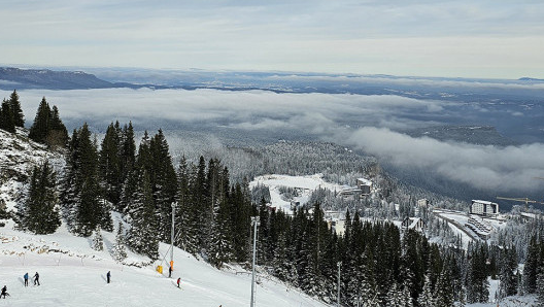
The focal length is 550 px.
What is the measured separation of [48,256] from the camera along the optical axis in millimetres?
58027

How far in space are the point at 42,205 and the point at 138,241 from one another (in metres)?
11.9

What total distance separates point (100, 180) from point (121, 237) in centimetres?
1917

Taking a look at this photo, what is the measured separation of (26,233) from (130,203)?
17151 millimetres

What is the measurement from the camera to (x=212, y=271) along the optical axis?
71119 millimetres

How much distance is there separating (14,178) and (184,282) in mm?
33072

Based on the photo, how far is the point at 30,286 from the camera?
45.9 metres

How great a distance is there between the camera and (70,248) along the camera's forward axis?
6123 centimetres

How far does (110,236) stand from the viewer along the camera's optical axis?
2814 inches

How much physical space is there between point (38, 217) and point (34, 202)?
2177 millimetres

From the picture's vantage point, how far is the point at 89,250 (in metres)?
62.8

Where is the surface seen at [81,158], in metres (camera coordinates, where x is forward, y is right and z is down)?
(77.99, -26.57, 0.68)

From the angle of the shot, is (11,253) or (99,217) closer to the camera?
(11,253)

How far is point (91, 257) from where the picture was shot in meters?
60.2

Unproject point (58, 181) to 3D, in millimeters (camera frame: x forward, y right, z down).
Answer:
(78019, -29909, 4000)

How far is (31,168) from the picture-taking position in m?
77.8

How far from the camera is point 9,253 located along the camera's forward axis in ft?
189

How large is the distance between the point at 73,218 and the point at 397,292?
4544 cm

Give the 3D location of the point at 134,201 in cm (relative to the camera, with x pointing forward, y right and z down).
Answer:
(7312, -1810, 634)

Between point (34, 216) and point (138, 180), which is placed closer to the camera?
point (34, 216)

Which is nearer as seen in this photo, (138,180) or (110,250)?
(110,250)
